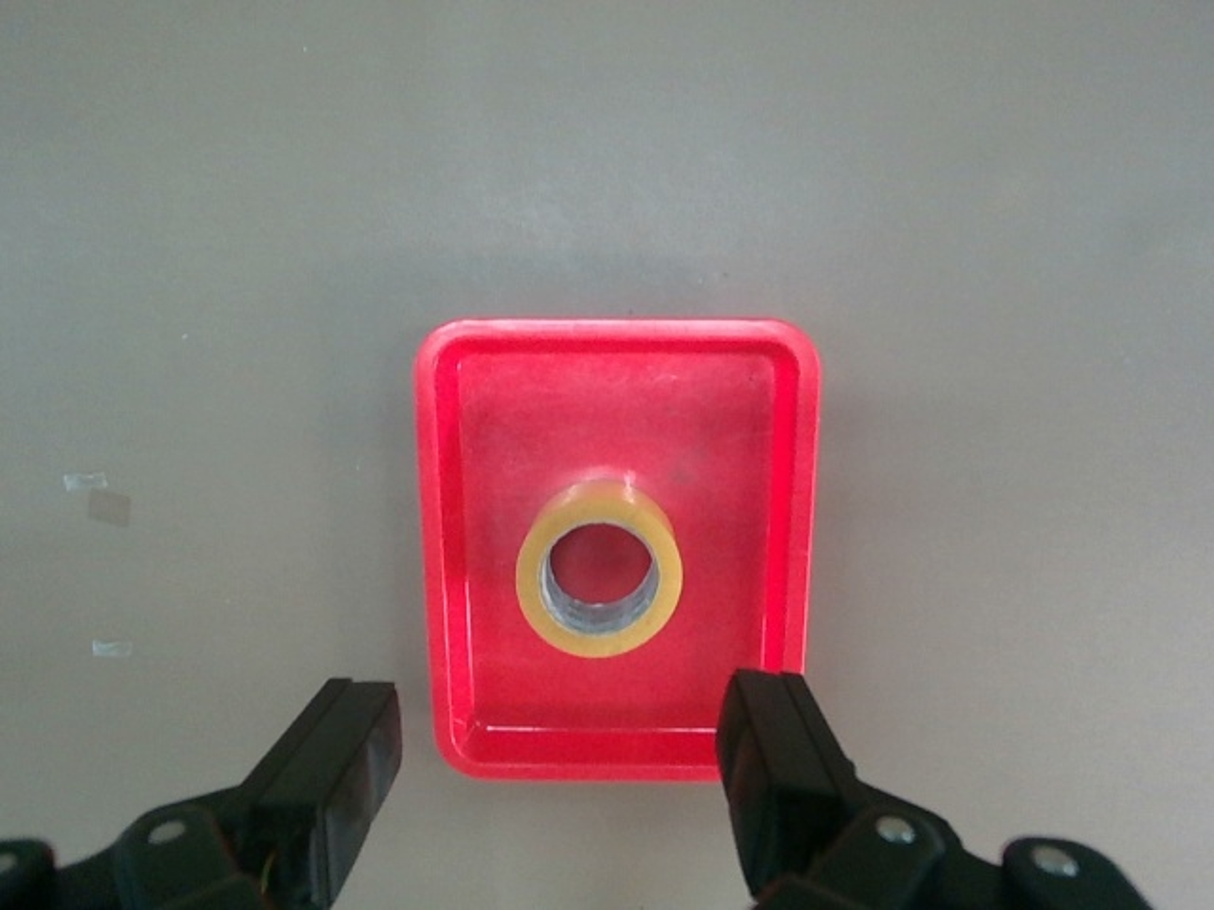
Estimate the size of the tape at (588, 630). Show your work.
Actual size ≈ 11.9 cm
Edge pixels: (599, 480), (599, 656)
Apparent size = 656 - 480 = 176 px
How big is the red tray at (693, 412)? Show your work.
Actual size ≈ 33.1 cm
Edge pixels: (617, 321), (617, 778)
Apparent size = 778 - 321 = 457 px
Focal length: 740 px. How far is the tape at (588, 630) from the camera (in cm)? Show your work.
Depth = focal length × actual size / apparent size = 740 × 11.9 / 176 = 50.0 cm
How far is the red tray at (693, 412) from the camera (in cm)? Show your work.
Depth = focal length × actual size / apparent size = 740 × 33.1 / 457 = 53.6 cm
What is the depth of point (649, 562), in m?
0.53
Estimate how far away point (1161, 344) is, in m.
0.49
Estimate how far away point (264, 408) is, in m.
0.52
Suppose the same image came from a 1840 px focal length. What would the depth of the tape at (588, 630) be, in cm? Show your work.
Depth = focal length × actual size / apparent size = 1840 × 11.9 / 176 = 124.4 cm
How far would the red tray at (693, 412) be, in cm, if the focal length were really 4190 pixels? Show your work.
Depth = focal length × actual size / apparent size = 4190 × 33.1 / 457 = 303.5 cm
